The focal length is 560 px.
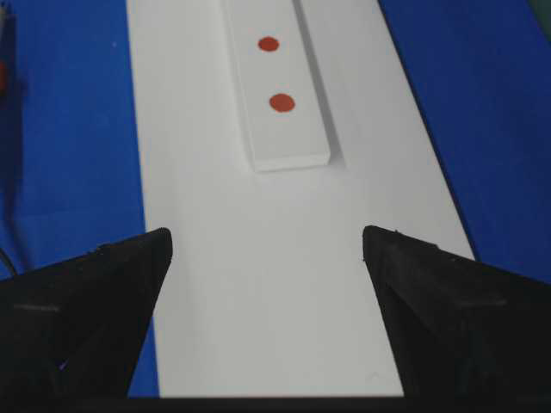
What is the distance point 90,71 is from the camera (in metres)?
0.450

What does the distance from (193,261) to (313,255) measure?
81 mm

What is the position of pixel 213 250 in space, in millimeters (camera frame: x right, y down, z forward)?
(-39, 25, 378)

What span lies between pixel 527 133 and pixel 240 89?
22.7cm

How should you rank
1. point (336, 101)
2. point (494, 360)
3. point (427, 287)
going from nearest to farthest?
point (494, 360) < point (427, 287) < point (336, 101)

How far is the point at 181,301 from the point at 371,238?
237mm

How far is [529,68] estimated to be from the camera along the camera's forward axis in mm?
472

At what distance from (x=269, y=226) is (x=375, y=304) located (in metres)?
0.089

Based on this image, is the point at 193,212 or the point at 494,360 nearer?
the point at 494,360

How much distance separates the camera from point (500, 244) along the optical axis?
393mm

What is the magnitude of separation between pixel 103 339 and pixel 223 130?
0.322m

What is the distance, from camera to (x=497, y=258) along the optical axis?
1.270 feet

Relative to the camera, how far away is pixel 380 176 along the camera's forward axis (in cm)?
41.2

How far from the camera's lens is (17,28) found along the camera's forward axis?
46.9 cm

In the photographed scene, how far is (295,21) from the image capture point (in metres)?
0.463

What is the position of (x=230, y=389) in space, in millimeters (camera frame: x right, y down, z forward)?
(-25, 104, 333)

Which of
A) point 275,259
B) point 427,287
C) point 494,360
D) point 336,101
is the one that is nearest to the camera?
point 494,360

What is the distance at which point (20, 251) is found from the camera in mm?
373

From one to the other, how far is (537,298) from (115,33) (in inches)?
17.78

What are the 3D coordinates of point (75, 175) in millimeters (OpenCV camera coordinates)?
(-141, -28, 402)

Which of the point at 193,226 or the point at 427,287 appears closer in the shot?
the point at 427,287

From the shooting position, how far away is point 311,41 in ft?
1.559
